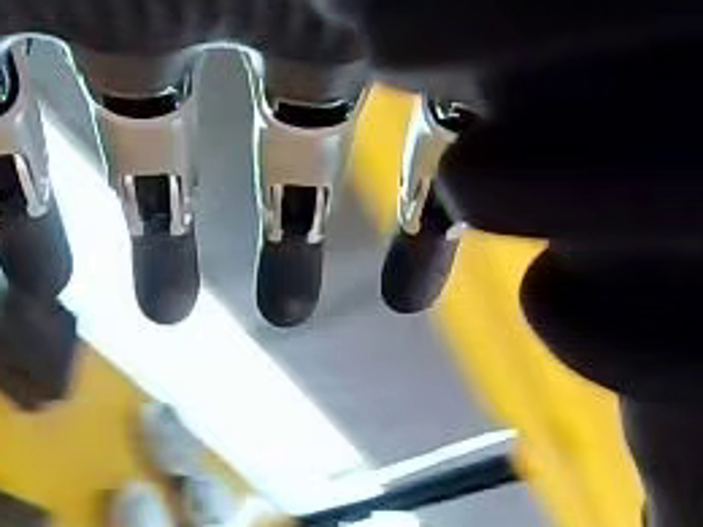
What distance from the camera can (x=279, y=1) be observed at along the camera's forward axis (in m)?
0.090

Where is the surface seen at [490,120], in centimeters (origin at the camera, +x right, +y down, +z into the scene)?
(1.1, -1.1, 6.8)

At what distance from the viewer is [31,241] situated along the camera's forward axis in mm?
164

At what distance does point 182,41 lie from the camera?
0.311ft

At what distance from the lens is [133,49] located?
0.312ft

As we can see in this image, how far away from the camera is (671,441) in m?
0.071

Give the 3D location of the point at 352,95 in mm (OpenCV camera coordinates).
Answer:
(0, -23, 125)

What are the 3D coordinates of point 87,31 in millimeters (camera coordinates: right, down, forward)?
(-27, -23, 91)

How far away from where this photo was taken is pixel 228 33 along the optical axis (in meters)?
0.095

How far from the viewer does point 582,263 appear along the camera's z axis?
0.236 ft

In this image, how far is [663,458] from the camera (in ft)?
0.240

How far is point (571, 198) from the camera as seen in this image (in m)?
0.064
